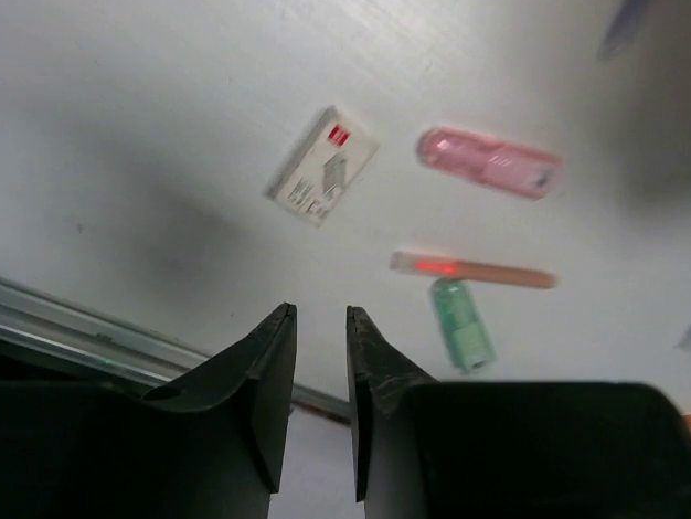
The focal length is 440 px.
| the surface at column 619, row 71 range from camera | 24.9 centimeters |
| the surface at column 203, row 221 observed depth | 23.7 centimeters |
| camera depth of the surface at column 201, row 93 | 20.9 centimeters |
